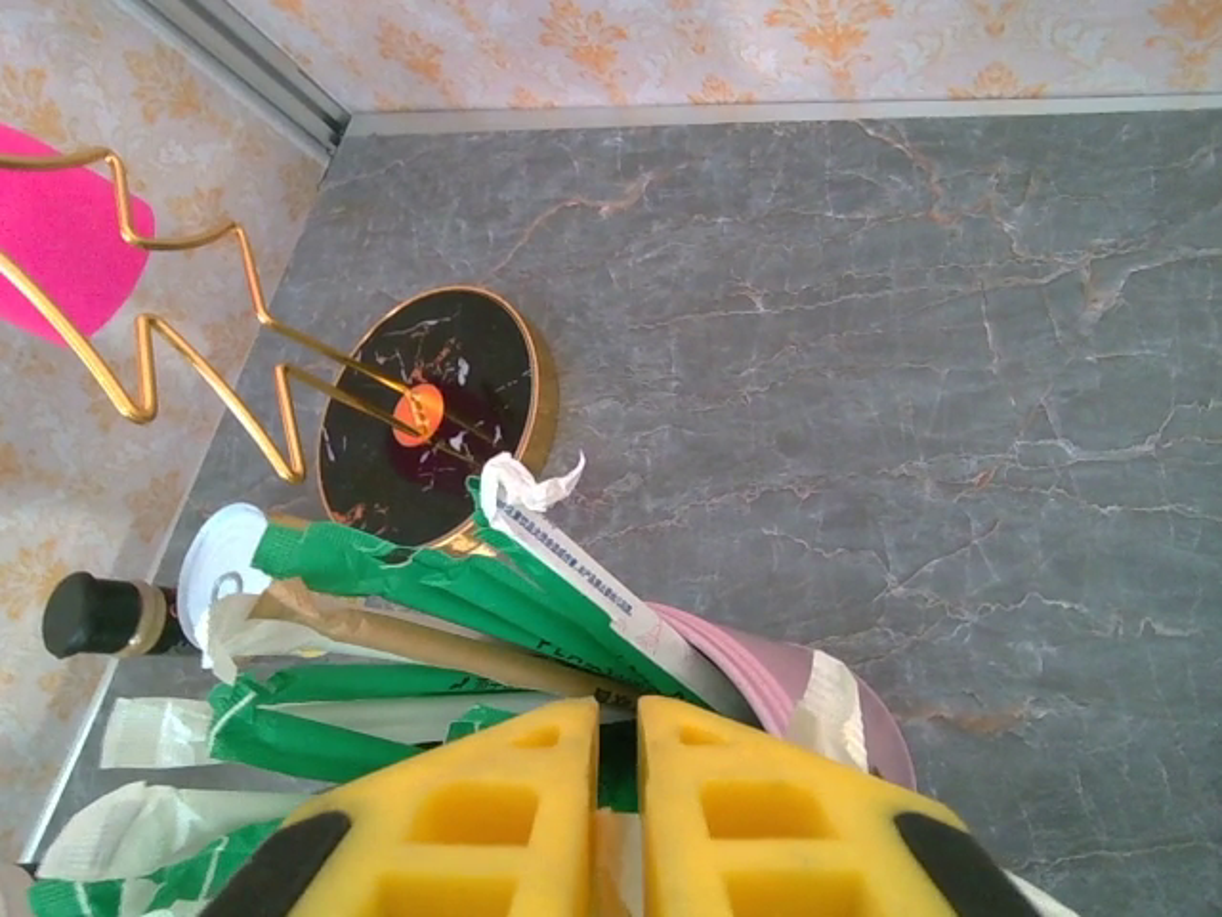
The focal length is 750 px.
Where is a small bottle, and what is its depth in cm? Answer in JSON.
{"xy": [90, 616], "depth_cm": 35.5}
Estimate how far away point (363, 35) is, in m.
0.490
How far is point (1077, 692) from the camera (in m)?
0.251
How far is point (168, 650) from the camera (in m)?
0.396
